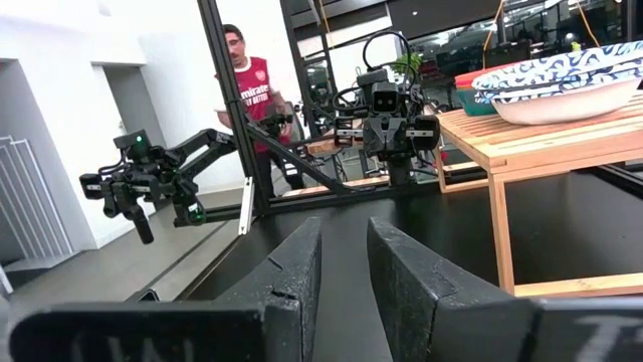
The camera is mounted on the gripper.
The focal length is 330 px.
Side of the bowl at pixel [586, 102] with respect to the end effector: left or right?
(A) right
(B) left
A
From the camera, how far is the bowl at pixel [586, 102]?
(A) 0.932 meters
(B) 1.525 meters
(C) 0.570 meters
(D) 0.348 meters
D
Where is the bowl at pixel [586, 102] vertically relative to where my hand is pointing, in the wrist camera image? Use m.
0.012 meters up
